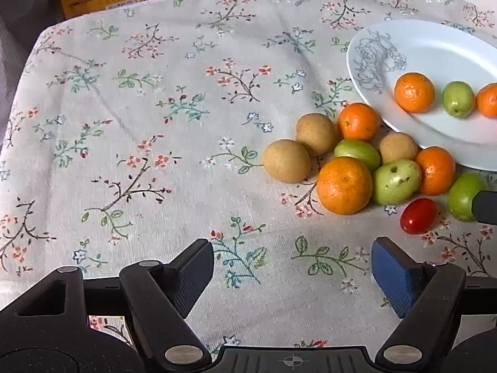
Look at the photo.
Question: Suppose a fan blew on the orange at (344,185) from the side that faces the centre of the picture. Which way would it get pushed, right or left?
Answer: Right

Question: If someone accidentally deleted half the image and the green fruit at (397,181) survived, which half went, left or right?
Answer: Left

